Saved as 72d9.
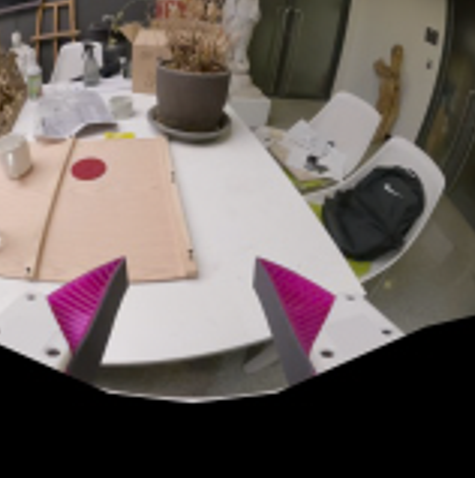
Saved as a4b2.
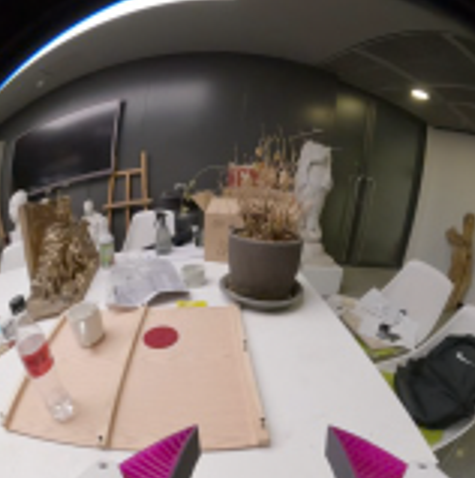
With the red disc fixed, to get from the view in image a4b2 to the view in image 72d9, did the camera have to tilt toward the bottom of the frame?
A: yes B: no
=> A
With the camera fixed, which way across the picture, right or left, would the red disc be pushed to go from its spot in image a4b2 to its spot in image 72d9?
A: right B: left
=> B
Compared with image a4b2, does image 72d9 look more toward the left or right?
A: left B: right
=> B
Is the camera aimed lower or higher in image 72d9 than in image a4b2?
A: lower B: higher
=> A
